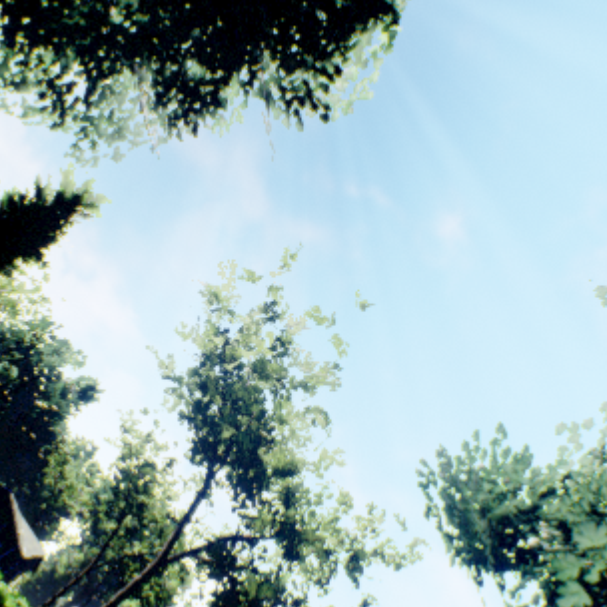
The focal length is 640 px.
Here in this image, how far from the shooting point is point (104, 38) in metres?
15.2

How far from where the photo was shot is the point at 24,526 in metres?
68.0

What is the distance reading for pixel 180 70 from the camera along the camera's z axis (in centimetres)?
1581

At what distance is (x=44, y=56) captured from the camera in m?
22.4

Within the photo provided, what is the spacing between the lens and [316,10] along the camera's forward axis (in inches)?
767

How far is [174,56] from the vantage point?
15742 mm

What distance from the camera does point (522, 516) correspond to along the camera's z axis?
52.8ft
